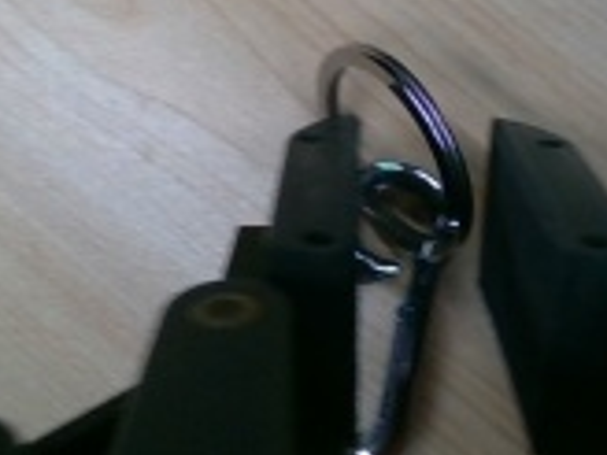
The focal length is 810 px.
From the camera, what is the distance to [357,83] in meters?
0.116

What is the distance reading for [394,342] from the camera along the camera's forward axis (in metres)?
0.119

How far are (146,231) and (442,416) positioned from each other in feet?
0.172

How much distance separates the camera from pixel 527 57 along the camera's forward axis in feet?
0.361

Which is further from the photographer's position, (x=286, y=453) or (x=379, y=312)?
(x=379, y=312)

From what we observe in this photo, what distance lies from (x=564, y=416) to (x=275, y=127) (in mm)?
61

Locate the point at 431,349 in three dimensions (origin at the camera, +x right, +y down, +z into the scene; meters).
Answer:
(0.019, 0.018, 0.118)

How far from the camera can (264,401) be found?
62mm

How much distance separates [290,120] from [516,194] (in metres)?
0.046

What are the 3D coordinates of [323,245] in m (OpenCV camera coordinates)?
(0.002, 0.002, 0.074)

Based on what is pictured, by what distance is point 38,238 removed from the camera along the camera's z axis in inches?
5.14

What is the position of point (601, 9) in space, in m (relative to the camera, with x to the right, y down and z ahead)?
(0.041, -0.030, 0.107)

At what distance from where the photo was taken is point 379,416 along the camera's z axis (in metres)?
0.120

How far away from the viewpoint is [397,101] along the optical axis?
11.5 cm

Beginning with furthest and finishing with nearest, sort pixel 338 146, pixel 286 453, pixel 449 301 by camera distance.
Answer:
pixel 449 301
pixel 338 146
pixel 286 453

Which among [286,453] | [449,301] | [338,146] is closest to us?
[286,453]

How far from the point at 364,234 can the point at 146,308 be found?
4.0 centimetres

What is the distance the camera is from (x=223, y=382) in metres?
0.065

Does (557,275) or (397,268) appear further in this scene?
(397,268)

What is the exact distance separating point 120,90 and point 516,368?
0.243ft

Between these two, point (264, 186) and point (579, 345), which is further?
point (264, 186)

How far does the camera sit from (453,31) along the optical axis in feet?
0.368

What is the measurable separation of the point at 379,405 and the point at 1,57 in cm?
8.0
